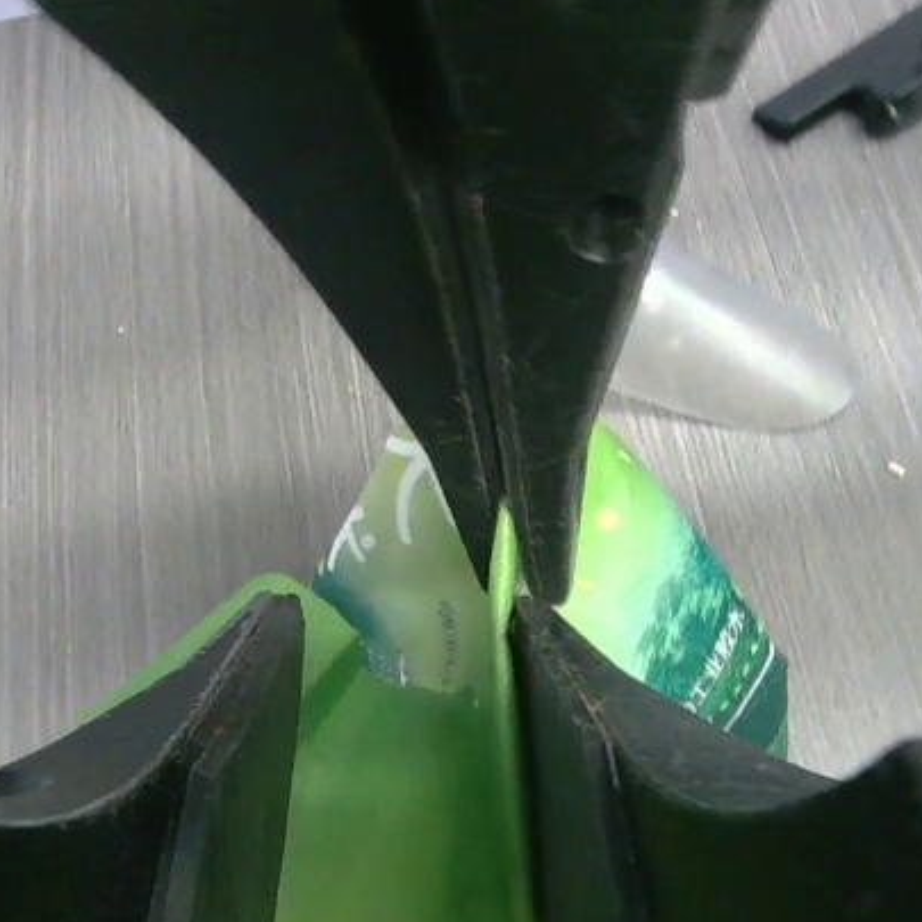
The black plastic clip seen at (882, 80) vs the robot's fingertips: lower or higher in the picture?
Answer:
higher
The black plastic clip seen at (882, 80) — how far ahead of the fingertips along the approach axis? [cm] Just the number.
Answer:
28
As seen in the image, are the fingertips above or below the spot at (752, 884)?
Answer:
above
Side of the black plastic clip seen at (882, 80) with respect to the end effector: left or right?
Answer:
right
